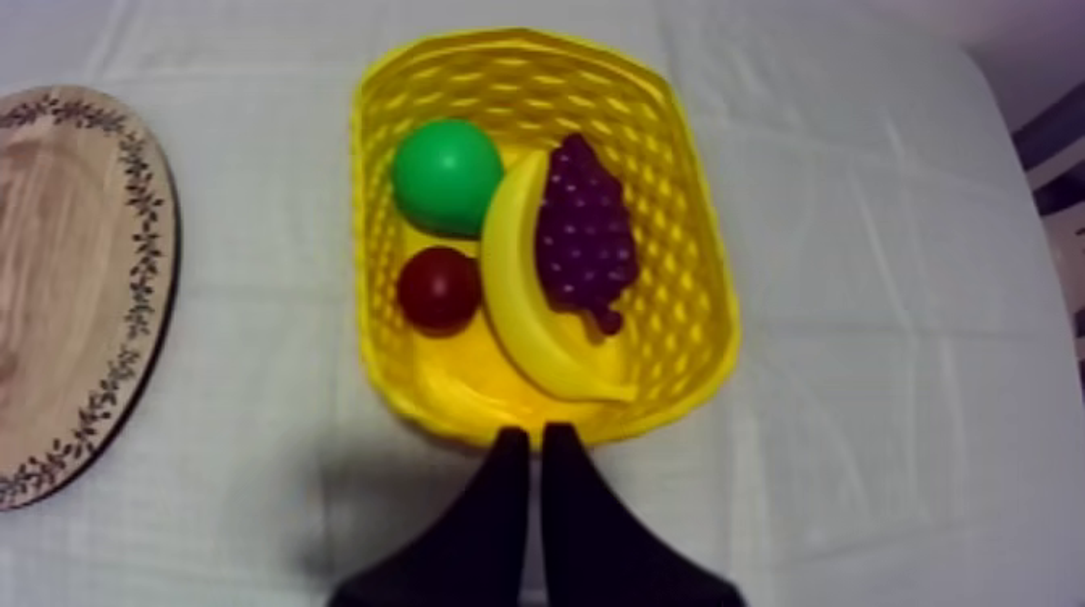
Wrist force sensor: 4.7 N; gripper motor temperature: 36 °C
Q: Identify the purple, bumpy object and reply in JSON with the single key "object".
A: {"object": "toy bunch of grapes"}
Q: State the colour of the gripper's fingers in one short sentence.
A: The gripper's fingers are black.
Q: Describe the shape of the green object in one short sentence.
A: The green object is round, like a ball.
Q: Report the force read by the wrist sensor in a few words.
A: 4.7 N
Q: To pick up the small red fruit at (441, 288), how wide is it across?
A: 1.8in
